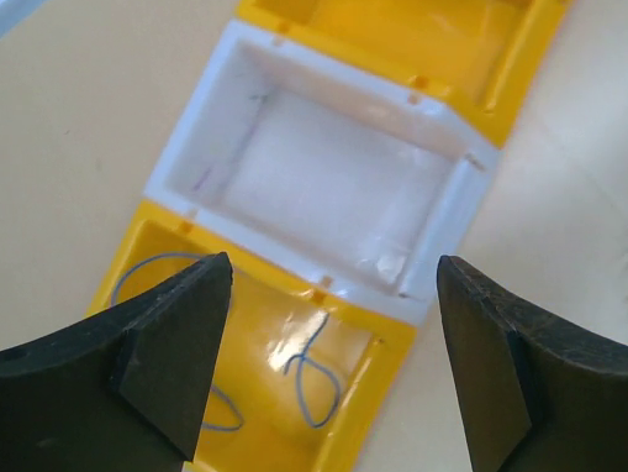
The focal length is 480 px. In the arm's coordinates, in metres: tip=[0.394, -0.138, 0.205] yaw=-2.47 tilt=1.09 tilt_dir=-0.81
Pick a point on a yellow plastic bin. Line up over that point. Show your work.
Yellow plastic bin: pixel (442, 0)
Where the gripper would land: (383, 282)
Offset right in the picture ~ 0.043 m
Offset up in the picture ~ 0.202 m
Picture right, in the arm's axes = (cos(yaw), sin(yaw)) = (cos(-2.47), sin(-2.47)) = (-0.783, -0.622)
Picture up, in the arm's axes = (-sin(yaw), cos(yaw)) = (0.622, -0.783)
Move = offset right * picture right + offset up * picture up = 0.043 * (-0.783, -0.622) + 0.202 * (0.622, -0.783) = (0.092, -0.185) m
New position = tip + move = (0.394, -0.138) + (0.092, -0.185) = (0.486, -0.323) m
Distance to move = sqrt(0.092**2 + (-0.185)**2) = 0.207 m
Lined up before moving (within 0.02 m)? 0.207 >= 0.02, so no
